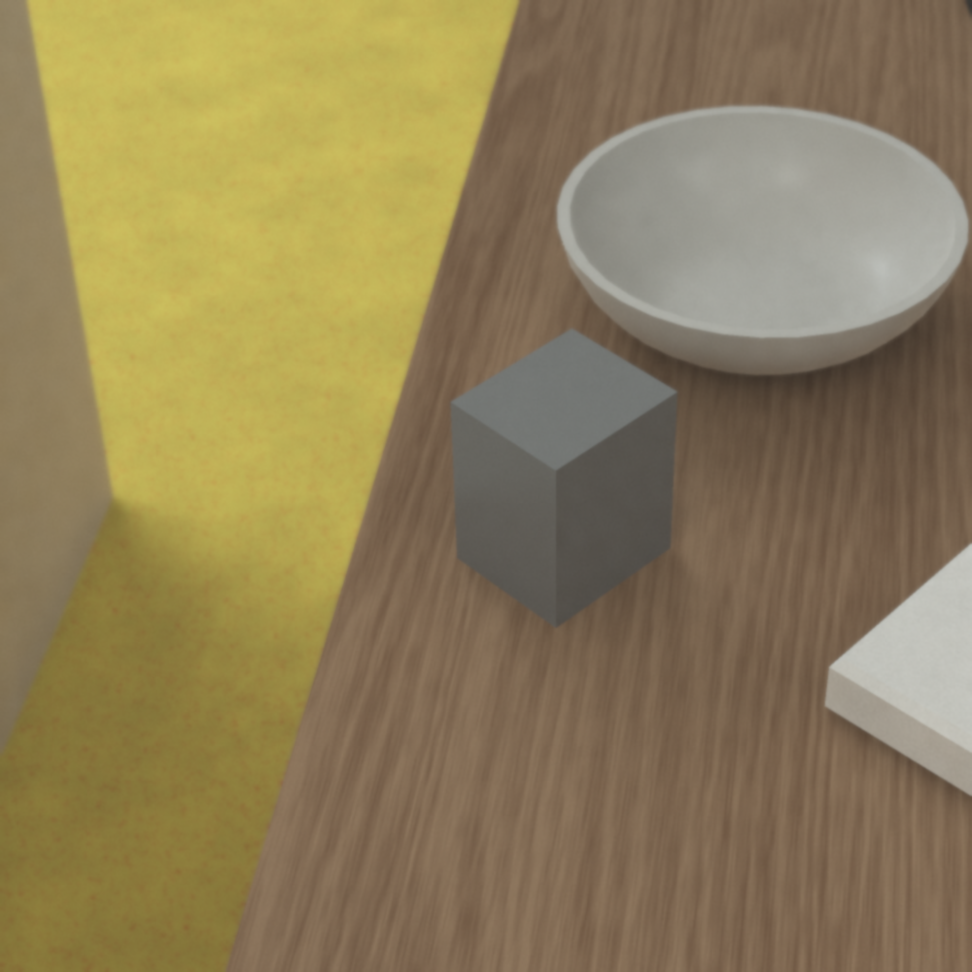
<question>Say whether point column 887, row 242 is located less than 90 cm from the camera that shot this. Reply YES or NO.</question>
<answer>YES.</answer>
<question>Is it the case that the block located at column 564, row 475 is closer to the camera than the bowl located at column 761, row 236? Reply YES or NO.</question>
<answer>YES.</answer>
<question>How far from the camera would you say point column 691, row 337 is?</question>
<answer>It's about 50.1 cm away.</answer>
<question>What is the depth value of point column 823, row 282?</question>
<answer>Close to 55.1 cm.</answer>
